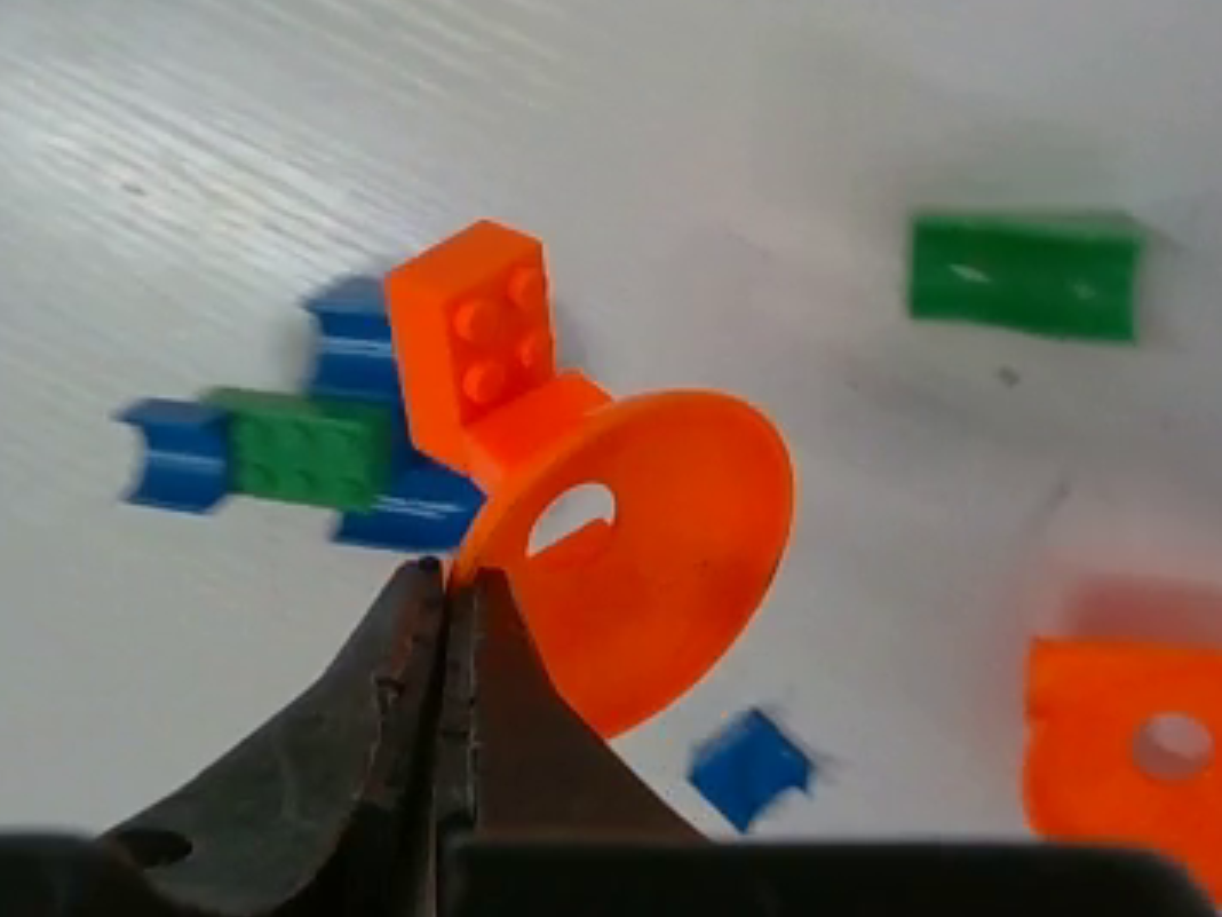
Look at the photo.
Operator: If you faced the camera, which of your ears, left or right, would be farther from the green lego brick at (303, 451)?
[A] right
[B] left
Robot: B
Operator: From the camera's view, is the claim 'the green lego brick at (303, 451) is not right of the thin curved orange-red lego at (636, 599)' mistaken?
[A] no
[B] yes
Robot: A
